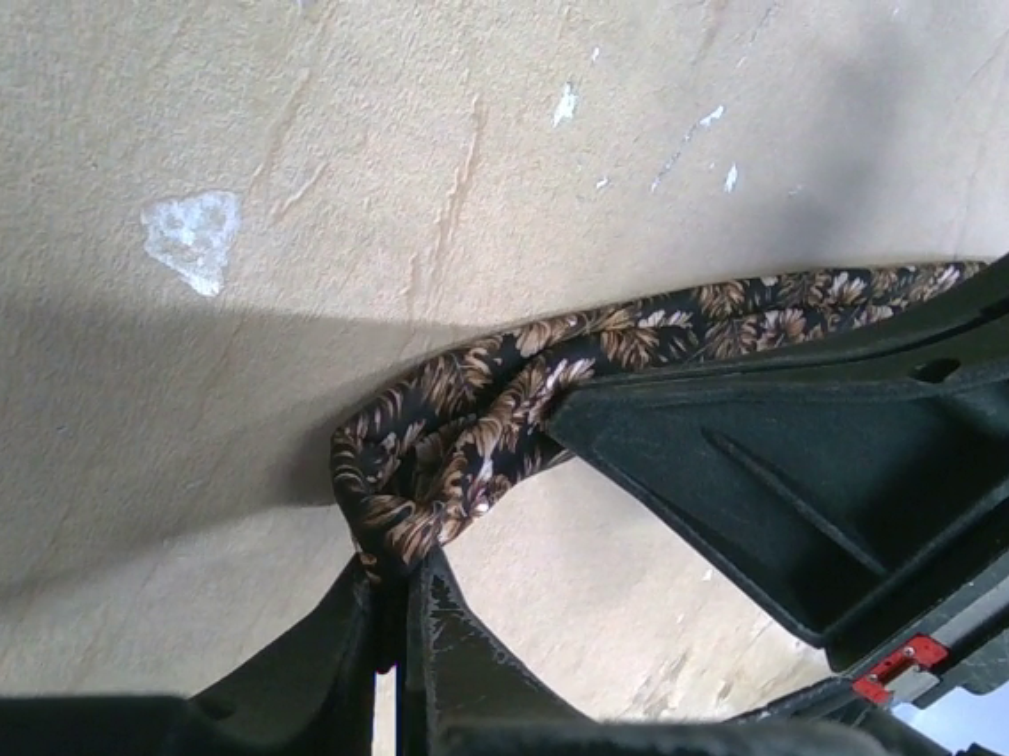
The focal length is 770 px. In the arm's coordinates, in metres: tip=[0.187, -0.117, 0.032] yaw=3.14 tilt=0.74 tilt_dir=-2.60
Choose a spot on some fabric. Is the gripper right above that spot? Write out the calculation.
Fabric: pixel (446, 439)
Where the gripper would land: (333, 503)
Error right in the image ~ 0.024 m
Error up in the image ~ 0.013 m
Image right, in the arm's axes = (cos(yaw), sin(yaw)) = (cos(3.14), sin(3.14)) = (-1.000, 0.002)
Image up, in the arm's axes = (-sin(yaw), cos(yaw)) = (-0.002, -1.000)
Move = error right * image right + error up * image up = 0.024 * (-1.000, 0.002) + 0.013 * (-0.002, -1.000) = (-0.024, -0.013) m
Goal = tip + move = (0.187, -0.117) + (-0.024, -0.013) = (0.163, -0.130) m
Length of the move = sqrt((-0.024)**2 + (-0.013)**2) = 0.027 m
Lined up (within 0.02 m)? 0.027 >= 0.02, so no
